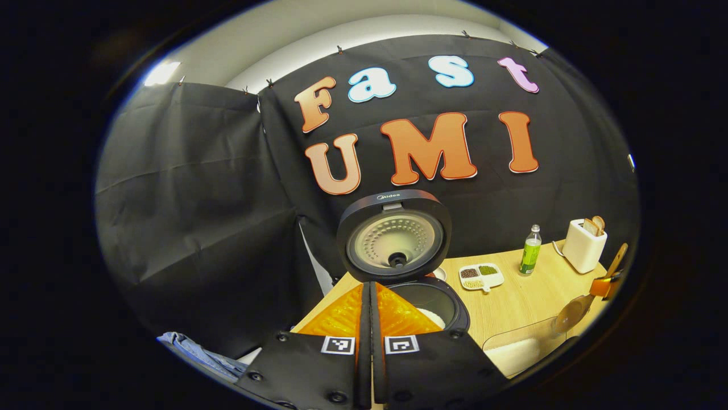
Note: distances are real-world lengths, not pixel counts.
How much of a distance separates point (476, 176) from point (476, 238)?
305 millimetres

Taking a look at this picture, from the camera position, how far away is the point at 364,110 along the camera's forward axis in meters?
0.730

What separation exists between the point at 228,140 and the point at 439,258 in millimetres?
1115

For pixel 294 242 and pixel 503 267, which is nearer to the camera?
pixel 503 267

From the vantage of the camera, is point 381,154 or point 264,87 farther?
point 264,87

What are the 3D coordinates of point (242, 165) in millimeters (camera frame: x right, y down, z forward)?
(-661, -254, 798)

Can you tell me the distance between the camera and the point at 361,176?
2.739ft

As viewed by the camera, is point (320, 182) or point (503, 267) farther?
point (320, 182)

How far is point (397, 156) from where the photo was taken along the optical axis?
726 mm

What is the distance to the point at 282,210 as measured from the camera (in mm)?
1023

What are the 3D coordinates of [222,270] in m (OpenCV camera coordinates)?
(-0.612, 0.311, 0.553)

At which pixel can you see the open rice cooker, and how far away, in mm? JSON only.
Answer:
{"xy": [424, 299], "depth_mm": 387}

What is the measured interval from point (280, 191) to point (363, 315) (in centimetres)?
110.7

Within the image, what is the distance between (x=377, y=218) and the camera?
12.68 inches

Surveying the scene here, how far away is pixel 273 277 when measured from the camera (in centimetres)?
85.9

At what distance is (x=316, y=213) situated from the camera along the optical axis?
1118 mm

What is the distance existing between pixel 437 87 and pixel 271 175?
41.40 inches

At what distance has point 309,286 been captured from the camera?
116.0 cm
